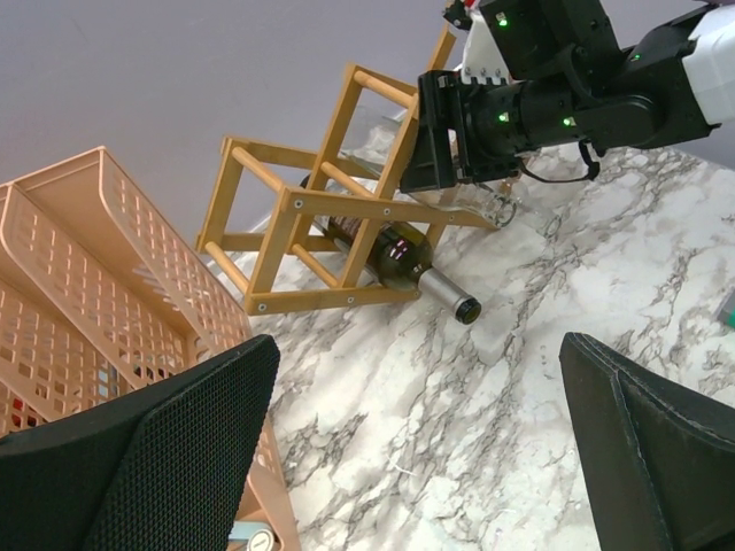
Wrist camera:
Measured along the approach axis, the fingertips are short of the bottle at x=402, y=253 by 11.5 inches.
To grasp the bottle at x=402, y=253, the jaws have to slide left.
